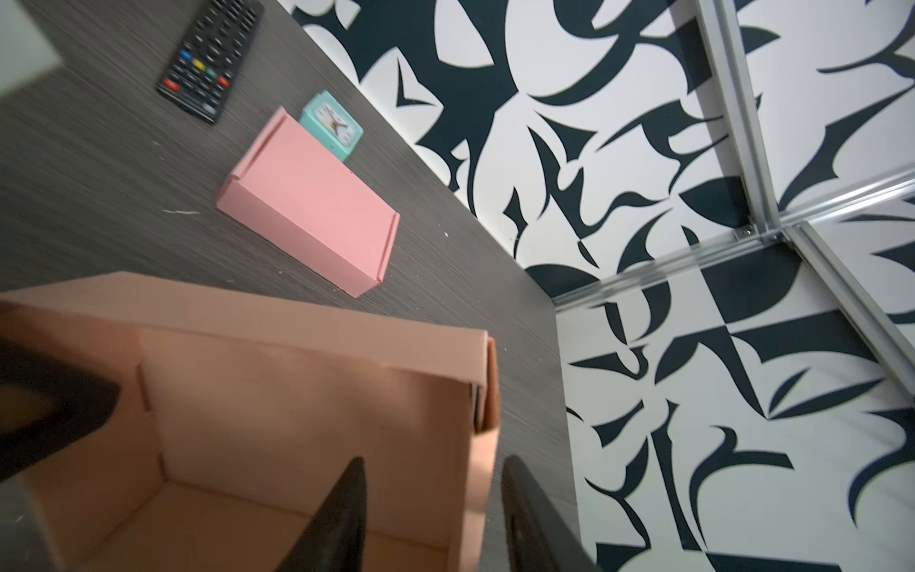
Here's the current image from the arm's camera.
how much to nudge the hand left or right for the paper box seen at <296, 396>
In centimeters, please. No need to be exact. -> left: 6 cm
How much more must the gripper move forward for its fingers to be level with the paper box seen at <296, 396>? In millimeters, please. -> ~38 mm
